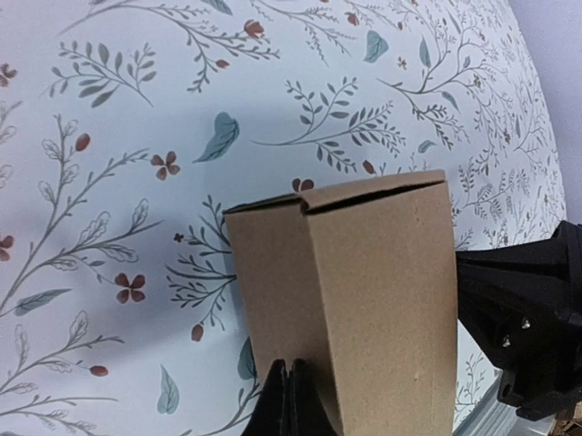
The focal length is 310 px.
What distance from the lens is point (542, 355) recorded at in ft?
0.353

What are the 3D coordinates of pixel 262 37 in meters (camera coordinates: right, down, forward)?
(-0.014, -0.095, 0.148)

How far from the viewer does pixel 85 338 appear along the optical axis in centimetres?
10.5

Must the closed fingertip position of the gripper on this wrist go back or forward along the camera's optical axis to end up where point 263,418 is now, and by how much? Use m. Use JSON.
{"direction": "back", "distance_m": 0.031}

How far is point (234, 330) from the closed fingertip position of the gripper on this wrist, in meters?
0.051

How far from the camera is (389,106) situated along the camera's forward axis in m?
0.189

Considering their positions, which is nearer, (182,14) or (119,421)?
(119,421)

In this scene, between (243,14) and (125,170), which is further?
(243,14)

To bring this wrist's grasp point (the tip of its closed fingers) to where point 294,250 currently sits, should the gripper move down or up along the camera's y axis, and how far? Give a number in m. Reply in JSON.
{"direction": "up", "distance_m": 0.042}

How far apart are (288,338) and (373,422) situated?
0.150 feet

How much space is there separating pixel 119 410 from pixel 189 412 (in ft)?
0.112

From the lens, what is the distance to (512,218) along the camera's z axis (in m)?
0.275

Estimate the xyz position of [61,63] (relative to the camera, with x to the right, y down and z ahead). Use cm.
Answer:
(-10.2, -6.8, 10.2)

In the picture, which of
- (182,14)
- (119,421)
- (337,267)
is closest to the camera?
(337,267)

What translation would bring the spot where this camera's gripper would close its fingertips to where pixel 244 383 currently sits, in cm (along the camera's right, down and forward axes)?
(-2.2, 3.2, 4.4)

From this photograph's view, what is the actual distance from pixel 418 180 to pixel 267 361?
95 mm

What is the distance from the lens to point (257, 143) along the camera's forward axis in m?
0.145

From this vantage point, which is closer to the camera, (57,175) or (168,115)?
(57,175)

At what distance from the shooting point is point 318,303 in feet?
0.270

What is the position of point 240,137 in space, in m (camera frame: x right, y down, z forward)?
(-0.022, -0.036, 0.141)

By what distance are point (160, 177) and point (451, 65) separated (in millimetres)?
259

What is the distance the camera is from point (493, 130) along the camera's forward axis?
0.863ft

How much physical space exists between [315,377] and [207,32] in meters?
0.159

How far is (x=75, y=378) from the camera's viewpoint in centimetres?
10.1

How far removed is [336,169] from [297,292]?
9.3 cm

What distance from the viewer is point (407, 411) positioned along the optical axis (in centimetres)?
10.3

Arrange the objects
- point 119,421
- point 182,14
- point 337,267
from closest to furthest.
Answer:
point 337,267, point 119,421, point 182,14
